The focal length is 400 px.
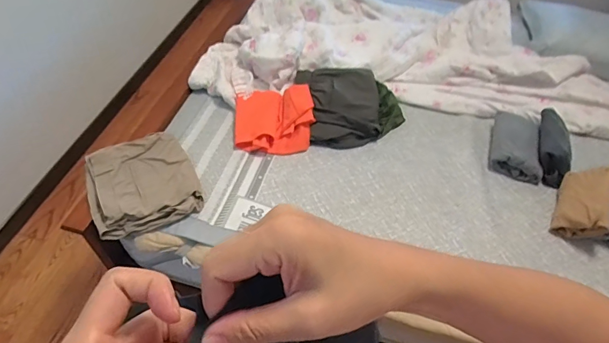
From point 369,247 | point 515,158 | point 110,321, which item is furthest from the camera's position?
point 515,158

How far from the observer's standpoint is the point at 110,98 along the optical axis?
2.05 meters

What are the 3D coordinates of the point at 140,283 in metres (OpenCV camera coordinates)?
(-0.088, 0.060, 0.215)

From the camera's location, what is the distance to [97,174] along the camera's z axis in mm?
1027

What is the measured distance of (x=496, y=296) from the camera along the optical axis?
0.840 ft

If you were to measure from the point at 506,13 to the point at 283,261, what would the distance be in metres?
1.75

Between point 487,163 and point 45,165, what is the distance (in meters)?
1.81

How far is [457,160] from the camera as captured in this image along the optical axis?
4.151 ft

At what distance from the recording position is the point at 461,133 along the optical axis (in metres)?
1.32

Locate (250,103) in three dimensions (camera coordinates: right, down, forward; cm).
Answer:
(-16.8, -21.4, 126.0)

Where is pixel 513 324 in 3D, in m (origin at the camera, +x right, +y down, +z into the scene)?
(0.140, 0.103, 0.270)

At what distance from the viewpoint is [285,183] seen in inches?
44.85

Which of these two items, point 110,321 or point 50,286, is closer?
point 110,321

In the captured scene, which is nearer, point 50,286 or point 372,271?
point 372,271

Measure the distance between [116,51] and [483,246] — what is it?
6.702ft

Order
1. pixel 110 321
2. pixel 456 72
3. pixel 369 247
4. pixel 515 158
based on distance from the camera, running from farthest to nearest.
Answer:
pixel 456 72 > pixel 515 158 > pixel 369 247 > pixel 110 321

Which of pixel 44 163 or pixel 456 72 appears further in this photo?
pixel 44 163

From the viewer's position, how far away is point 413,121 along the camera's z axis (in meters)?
1.36

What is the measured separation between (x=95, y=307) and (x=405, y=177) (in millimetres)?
1074

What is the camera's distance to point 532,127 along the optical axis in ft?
4.41

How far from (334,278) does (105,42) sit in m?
2.33

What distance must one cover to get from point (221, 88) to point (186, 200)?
45.0 cm

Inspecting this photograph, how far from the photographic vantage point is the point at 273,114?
1.23 metres
